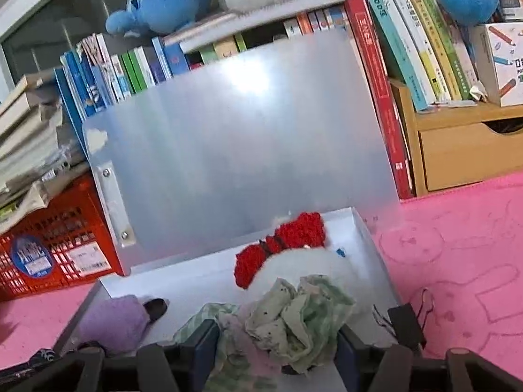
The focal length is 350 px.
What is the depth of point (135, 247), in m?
0.37
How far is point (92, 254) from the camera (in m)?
0.43
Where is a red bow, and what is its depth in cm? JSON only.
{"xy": [302, 232], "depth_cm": 29.3}
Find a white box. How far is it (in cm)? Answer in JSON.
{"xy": [521, 59], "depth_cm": 27.0}
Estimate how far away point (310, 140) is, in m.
0.34
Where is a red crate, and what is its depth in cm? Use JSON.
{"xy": [62, 245], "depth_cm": 43.1}
